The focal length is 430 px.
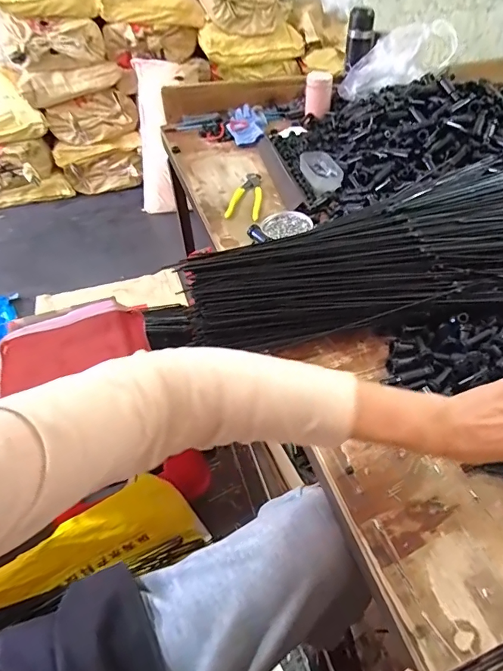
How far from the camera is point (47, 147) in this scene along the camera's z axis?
2117 millimetres

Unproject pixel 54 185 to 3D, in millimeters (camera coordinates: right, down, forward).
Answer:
(-917, -713, 2150)

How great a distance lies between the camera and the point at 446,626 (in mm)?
356

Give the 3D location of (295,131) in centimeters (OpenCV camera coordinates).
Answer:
(11.0, -48.8, 102.6)

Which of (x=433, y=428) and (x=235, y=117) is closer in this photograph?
(x=433, y=428)

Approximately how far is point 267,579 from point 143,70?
6.608ft

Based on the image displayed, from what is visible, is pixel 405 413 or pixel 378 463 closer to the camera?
pixel 405 413

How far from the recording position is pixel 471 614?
1.183 feet

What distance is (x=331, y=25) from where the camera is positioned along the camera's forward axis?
1783mm

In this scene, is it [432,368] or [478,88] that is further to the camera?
[478,88]

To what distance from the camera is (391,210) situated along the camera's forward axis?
0.602m

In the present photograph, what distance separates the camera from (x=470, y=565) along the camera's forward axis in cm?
38.6

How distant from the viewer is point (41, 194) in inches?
85.26

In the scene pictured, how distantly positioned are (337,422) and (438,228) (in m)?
0.360

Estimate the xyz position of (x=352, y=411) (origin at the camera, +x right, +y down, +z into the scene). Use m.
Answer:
(0.082, 0.061, 0.344)

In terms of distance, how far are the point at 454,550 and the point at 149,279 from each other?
5.047ft

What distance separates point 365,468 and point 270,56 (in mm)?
1922

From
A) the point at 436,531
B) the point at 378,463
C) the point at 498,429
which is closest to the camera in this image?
the point at 498,429

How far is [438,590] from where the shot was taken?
374 mm

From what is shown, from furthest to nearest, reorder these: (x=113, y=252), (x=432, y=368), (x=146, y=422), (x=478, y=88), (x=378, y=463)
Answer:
(x=113, y=252) > (x=478, y=88) > (x=432, y=368) > (x=378, y=463) > (x=146, y=422)

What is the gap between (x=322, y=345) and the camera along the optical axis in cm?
58.3

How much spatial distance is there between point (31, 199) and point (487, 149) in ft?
6.780

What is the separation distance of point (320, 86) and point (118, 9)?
1229mm
